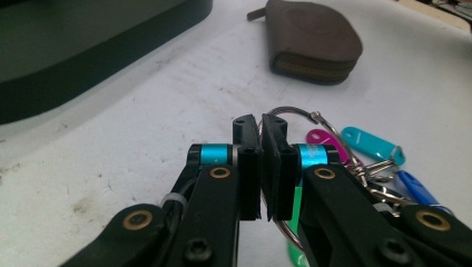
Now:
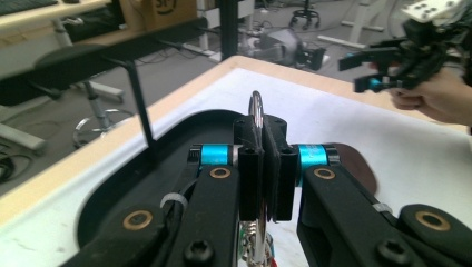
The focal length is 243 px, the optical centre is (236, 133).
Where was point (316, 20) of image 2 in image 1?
out of view
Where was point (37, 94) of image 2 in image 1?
out of view
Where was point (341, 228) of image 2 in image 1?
on the gripper
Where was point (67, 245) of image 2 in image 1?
out of view
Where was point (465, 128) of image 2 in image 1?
[470, 27]
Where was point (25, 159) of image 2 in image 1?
out of view
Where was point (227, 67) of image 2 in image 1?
out of view
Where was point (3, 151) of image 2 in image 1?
out of view
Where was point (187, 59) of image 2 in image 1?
out of view
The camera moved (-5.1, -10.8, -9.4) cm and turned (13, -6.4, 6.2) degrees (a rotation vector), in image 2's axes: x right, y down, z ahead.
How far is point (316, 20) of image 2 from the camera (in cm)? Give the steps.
Match in image 1: out of view, so can't triangulate
Depth by eye ≈ 302.1 cm
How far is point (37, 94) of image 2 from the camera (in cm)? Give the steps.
Match in image 1: out of view, so can't triangulate
Depth by eye ≈ 19.9 cm
